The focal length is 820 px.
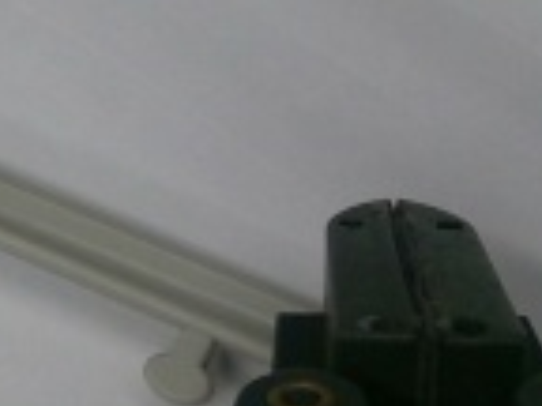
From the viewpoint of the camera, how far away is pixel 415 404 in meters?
0.077

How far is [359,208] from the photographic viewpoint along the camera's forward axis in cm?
13.0

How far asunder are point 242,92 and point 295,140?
1.4cm

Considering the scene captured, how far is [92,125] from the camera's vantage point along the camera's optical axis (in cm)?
14.4

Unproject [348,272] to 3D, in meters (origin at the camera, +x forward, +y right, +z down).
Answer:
(0.089, 0.009, 0.008)

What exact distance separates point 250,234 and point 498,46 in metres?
0.055

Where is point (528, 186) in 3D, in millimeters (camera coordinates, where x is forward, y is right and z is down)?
(132, 42, -3)

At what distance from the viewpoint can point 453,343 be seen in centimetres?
7.6

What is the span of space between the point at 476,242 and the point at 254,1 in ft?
0.248

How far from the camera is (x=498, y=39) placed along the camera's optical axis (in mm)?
143

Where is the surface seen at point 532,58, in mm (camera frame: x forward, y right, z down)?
(141, 46, -25)

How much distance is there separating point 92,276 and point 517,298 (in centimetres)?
6.7

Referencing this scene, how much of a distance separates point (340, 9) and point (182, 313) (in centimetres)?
6.3

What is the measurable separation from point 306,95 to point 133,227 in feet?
0.122

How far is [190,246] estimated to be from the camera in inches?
5.25

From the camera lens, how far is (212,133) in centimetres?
14.1

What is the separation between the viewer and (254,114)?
14.2cm

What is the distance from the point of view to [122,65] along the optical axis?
14.9 centimetres
